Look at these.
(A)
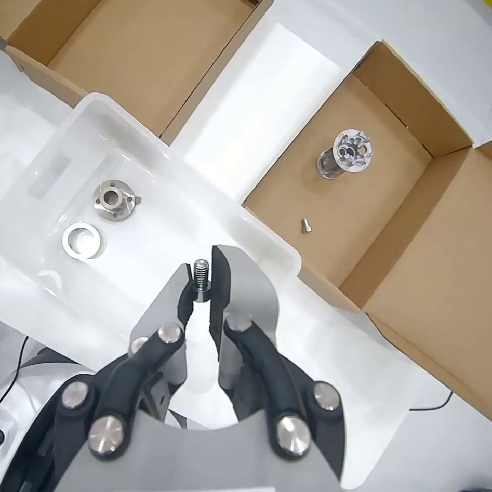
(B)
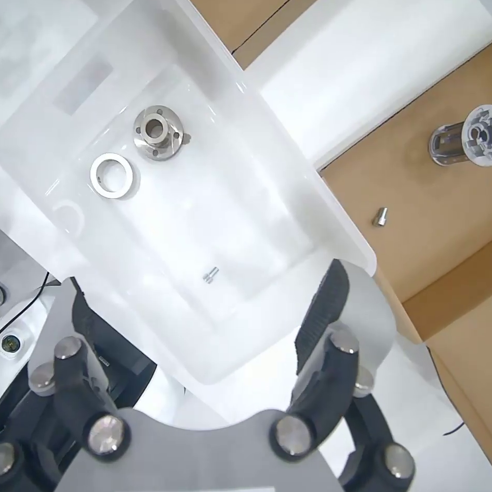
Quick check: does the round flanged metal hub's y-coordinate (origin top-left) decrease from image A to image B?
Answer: yes
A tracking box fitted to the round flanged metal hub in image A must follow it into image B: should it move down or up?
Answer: up
